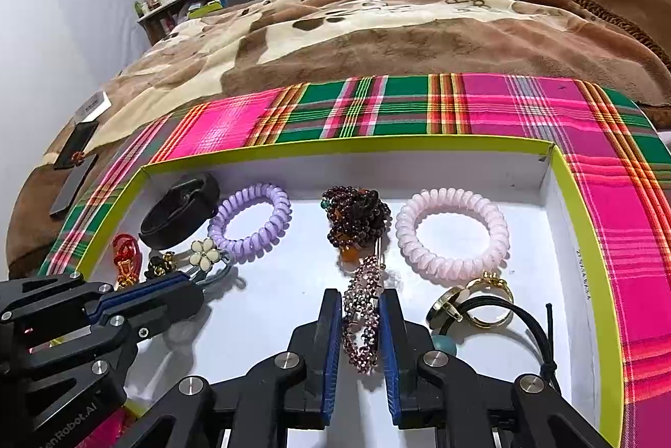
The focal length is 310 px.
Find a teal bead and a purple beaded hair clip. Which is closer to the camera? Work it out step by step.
Teal bead: pixel (443, 342), depth ≈ 10.8 cm
Purple beaded hair clip: pixel (245, 247), depth ≈ 16.0 cm
Comparison: 10.8 < 16.0
Closer: teal bead
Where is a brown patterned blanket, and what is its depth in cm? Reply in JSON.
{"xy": [400, 8], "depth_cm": 58.4}
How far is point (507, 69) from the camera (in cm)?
35.1
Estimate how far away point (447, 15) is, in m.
0.518
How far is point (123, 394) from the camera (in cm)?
7.9
